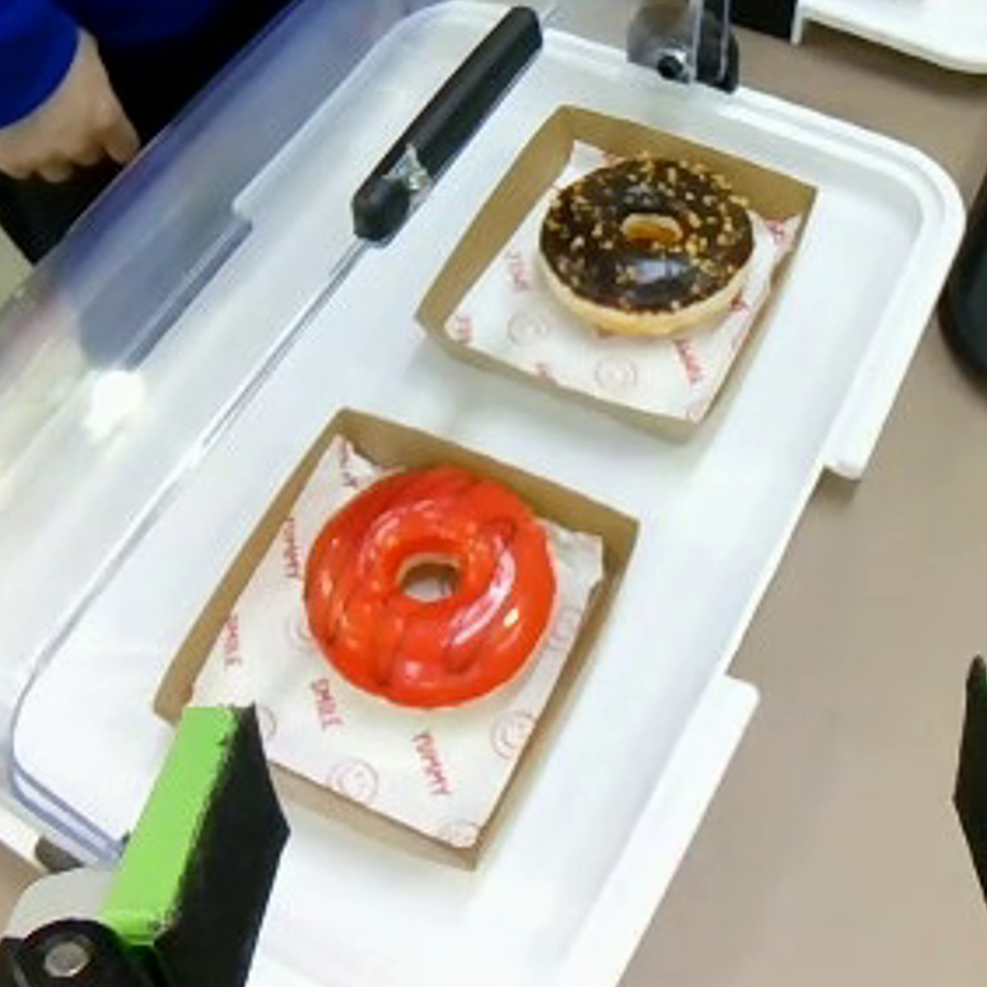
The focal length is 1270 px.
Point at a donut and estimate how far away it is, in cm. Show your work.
Pixel: (414, 649)
Edge pixels: (343, 676), (519, 500)
Apparent size = √((519 − 343)² + (676 − 500)²) = 249 px
Actual size ≈ 9.1 cm
Depth = focal length × actual size / apparent size = 1270 × 9.1 / 249 = 46.4 cm
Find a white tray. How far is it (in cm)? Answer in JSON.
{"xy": [453, 981], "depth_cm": 39.1}
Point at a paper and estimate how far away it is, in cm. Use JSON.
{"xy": [435, 771], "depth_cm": 43.8}
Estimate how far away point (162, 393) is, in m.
0.314
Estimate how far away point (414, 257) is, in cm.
58.2
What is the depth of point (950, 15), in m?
0.664
